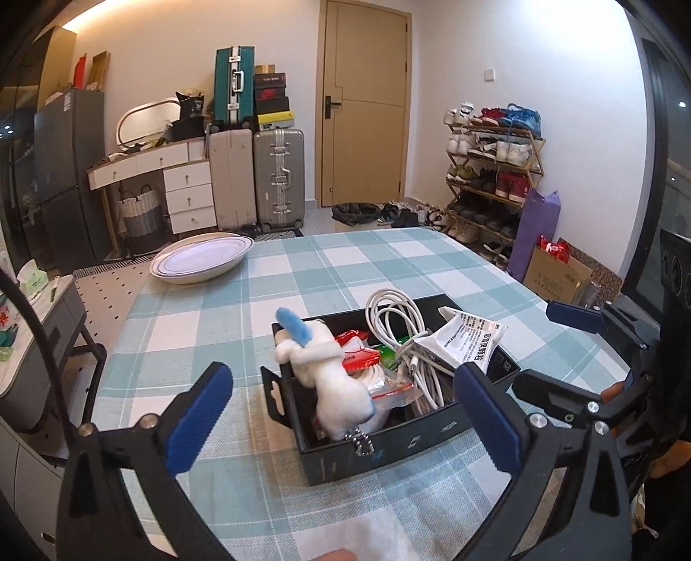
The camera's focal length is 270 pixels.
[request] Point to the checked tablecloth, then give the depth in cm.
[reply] (328,268), 46.5 cm
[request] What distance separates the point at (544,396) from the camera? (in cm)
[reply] I'd estimate 9.7 cm.
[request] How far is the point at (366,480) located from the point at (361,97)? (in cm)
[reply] Best guess: 258.9 cm.
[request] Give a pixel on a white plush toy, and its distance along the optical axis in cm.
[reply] (335,380), 15.9 cm
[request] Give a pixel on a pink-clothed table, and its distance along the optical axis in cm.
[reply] I don't see a pink-clothed table.
